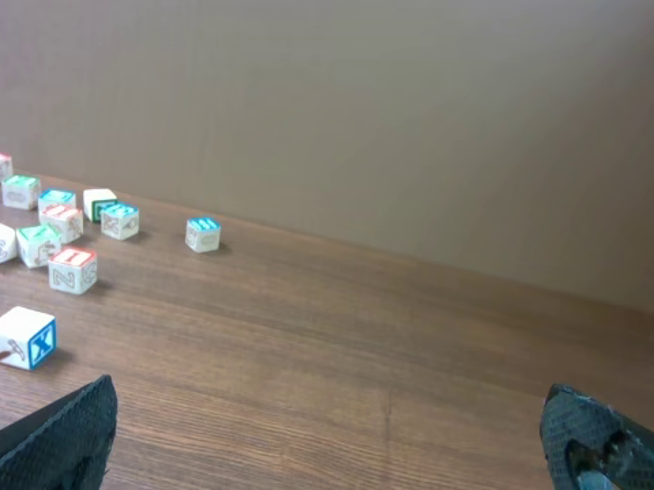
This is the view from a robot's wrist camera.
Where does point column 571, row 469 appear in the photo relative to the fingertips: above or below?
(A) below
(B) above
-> (A) below
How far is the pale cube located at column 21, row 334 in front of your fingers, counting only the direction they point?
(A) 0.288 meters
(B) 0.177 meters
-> (B) 0.177 meters
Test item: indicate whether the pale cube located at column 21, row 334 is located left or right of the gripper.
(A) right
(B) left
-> (B) left
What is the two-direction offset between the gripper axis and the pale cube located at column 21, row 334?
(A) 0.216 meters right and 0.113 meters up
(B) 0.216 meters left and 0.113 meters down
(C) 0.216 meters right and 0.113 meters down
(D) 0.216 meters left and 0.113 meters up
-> (B) 0.216 meters left and 0.113 meters down
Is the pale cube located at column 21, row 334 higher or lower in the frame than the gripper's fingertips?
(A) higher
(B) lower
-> (A) higher
